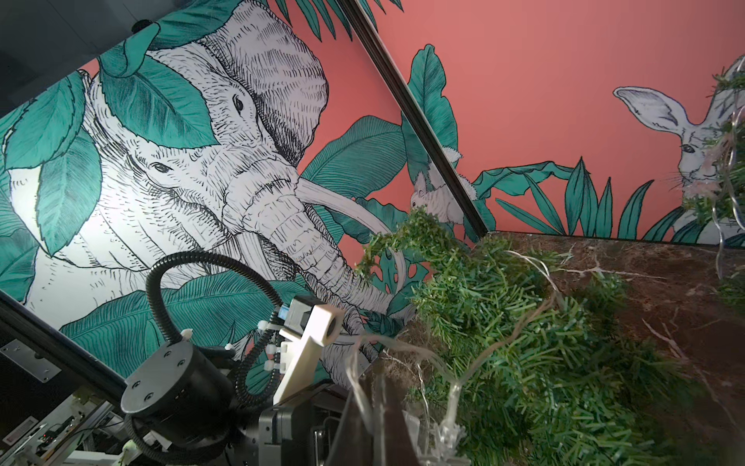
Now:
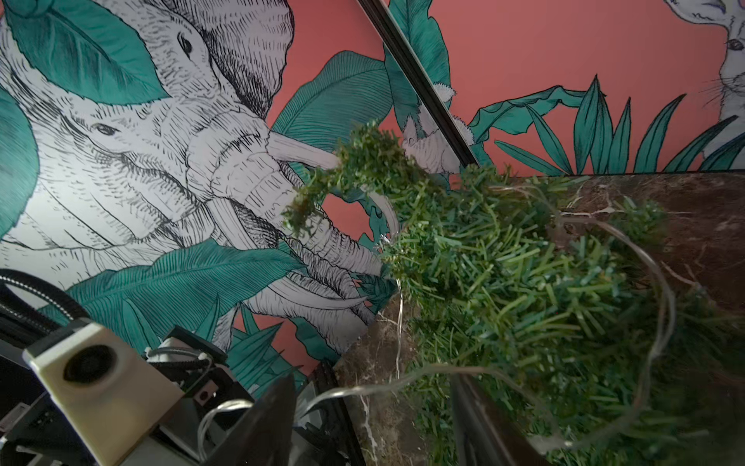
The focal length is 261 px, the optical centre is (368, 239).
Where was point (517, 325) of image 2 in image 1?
[521, 356]
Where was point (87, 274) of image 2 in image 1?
[120, 293]
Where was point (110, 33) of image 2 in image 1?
[179, 92]
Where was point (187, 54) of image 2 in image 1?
[239, 111]
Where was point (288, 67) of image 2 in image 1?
[320, 126]
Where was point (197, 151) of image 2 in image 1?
[235, 190]
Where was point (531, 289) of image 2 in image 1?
[530, 332]
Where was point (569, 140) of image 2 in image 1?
[561, 205]
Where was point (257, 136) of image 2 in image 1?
[288, 181]
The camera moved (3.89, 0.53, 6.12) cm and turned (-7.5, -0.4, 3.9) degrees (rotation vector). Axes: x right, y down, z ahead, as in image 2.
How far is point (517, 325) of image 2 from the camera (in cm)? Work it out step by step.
Same point in image 1: (521, 356)
Lens distortion: small, but non-square pixels can throw off triangulation
Depth by eye ≈ 12.1 cm
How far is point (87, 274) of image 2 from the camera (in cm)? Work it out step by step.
Same point in image 1: (120, 293)
Lens distortion: small
Without the rotation = (120, 293) rotated by (7.5, 0.4, -3.9) degrees = (132, 274)
Shift in x = 132 - 87 = 45 px
Pixels from centre = 132 - 368 = -236 px
Depth = (focal length × move right - pixels from centre × move ahead) / shift = (261 × 3.89 - (-236) × 6.12) / 45 = (1015.29 - (-1444.32)) / 45 = 2459.61 / 45 = 54.7 cm
